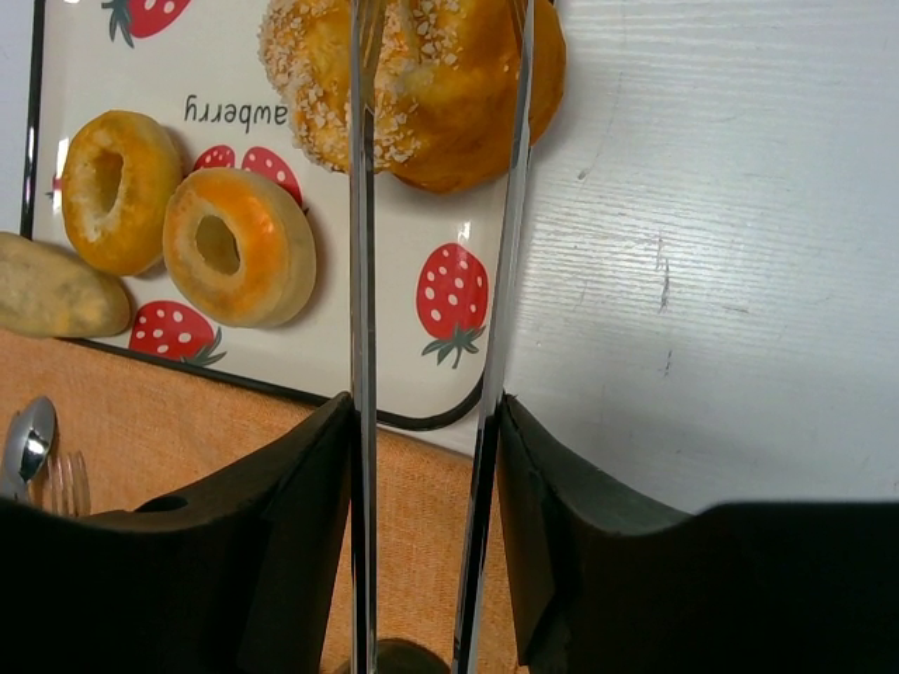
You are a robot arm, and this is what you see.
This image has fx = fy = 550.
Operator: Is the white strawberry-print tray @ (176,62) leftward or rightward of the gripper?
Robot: Looks like left.
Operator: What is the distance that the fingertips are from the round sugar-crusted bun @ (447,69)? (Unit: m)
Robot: 0.125 m from the fingertips.
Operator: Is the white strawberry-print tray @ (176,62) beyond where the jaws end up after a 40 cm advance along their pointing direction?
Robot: no
